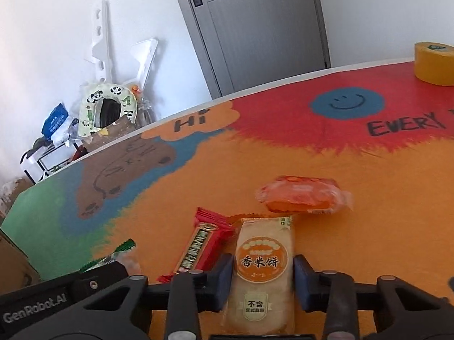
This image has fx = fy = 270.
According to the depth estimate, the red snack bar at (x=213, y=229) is 7.3 in from the camera.
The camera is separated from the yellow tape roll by 11.3 in.
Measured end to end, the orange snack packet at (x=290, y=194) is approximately 2.7 in.
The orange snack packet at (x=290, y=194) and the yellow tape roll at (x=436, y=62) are 12.2 in apart.
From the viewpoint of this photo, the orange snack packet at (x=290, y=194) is 7.1 in away.
